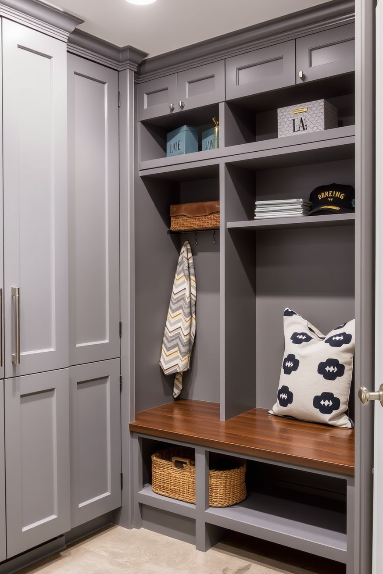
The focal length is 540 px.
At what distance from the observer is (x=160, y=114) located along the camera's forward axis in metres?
2.94

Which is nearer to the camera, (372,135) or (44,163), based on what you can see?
(372,135)

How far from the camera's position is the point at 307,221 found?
2.52m

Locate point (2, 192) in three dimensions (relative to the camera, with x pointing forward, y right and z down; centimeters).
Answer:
(231, -81, -41)

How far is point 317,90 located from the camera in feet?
8.75

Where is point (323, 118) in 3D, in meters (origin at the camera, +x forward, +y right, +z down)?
(2.50, 0.61, -0.78)

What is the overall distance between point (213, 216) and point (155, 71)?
86 centimetres

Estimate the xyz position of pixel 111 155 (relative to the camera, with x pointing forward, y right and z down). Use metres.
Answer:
(2.89, -0.43, -0.71)

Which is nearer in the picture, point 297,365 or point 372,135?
point 372,135

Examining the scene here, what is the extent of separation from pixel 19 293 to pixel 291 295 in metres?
1.43

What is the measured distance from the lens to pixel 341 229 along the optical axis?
278 centimetres

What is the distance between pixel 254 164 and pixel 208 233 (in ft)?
1.86

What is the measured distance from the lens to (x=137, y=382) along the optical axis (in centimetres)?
300

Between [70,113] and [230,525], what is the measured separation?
2.15m

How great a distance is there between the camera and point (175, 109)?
9.58ft

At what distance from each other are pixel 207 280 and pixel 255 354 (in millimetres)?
534

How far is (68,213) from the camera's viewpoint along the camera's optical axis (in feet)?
8.63

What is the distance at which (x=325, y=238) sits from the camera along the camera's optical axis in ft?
9.25

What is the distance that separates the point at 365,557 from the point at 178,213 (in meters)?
1.99

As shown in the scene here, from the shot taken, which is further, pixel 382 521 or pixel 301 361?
pixel 301 361

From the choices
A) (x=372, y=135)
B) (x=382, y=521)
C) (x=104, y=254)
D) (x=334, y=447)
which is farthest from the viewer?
(x=104, y=254)

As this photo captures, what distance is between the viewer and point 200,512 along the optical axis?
2.64 meters

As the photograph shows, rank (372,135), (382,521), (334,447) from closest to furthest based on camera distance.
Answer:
(382,521) < (372,135) < (334,447)
